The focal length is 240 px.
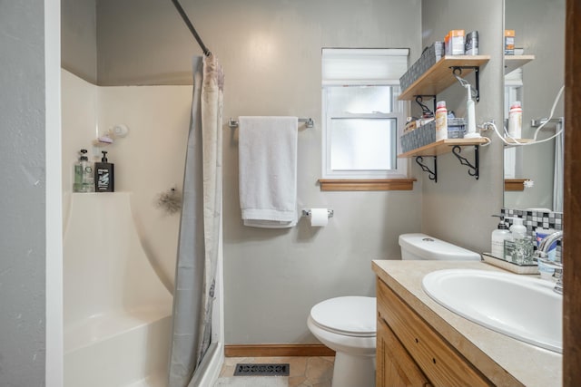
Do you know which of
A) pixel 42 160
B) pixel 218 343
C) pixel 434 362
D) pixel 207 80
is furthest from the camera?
pixel 218 343

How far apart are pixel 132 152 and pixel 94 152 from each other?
241 mm

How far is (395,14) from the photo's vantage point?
1.57m

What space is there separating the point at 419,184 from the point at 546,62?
87cm

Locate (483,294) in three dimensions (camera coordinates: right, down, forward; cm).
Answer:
(63, 33, 79)

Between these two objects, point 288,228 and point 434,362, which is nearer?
point 434,362

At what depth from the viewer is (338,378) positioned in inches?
46.4

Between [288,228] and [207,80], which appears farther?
[288,228]

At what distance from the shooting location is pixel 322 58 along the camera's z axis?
1630 mm

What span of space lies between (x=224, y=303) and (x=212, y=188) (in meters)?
0.85

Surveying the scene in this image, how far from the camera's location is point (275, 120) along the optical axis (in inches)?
58.1

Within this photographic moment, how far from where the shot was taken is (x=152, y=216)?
65.0 inches

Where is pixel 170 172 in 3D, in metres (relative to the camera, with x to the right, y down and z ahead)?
(-0.82, -0.14, 1.67)

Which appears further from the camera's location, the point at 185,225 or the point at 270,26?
the point at 270,26

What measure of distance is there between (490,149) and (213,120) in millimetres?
1255

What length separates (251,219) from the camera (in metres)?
1.51

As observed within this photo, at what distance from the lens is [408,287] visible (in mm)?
729

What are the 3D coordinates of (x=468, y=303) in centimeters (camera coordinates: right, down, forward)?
(57, 35, 78)

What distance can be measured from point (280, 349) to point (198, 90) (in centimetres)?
161

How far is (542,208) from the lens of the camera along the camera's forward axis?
2.83ft

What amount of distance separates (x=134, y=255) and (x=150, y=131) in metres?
0.83

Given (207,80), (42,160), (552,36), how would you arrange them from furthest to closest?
1. (207,80)
2. (552,36)
3. (42,160)

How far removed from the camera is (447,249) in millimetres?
1138
